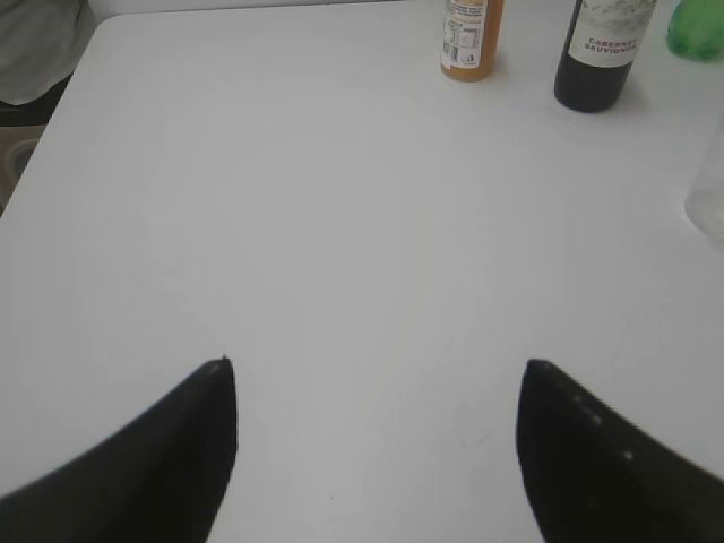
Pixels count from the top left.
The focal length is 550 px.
Tell me the horizontal and vertical moves to align the end effector with the red wine at (600, 58). Answer in a sentence. Answer: Shift it 17.7 cm right and 6.1 cm up.
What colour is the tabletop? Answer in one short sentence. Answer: The tabletop is a pale greyish white.
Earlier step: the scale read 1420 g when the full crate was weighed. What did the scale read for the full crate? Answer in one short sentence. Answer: The scale read 1420 g for the full crate.
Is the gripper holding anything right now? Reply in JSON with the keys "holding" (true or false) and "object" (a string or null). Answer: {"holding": false, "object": null}
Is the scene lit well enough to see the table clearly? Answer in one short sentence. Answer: Yes, the light is fairly even and the table is clear to see.
